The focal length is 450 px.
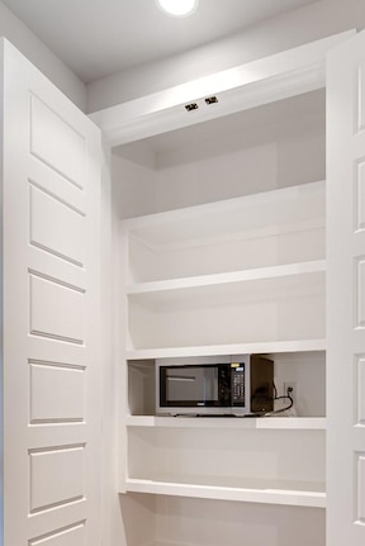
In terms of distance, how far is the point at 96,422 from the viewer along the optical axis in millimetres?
2219

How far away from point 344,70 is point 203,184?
1261 millimetres

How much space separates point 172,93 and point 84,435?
1719 mm

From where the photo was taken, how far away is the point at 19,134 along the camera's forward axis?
214 centimetres

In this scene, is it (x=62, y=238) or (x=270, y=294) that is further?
(x=270, y=294)

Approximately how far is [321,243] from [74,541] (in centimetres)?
201

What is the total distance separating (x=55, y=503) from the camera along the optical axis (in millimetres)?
1854

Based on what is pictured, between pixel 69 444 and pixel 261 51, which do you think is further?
pixel 261 51

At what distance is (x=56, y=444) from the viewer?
1.93 metres

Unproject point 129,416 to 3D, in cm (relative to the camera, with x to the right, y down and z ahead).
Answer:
(-30, 83, 251)

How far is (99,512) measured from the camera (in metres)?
2.11

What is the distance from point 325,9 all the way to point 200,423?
195cm

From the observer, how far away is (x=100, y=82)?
294 cm

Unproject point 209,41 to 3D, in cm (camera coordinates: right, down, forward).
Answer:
(16, -103, 261)

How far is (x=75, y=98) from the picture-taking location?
289 cm

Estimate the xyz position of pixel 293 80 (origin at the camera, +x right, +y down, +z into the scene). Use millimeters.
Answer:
(512, -790, 2317)

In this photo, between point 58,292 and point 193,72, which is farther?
point 193,72

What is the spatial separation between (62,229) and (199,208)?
0.78 meters

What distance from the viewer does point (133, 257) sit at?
2872 millimetres

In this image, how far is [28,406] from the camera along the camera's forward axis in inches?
73.0

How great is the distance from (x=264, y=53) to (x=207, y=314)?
1336 millimetres
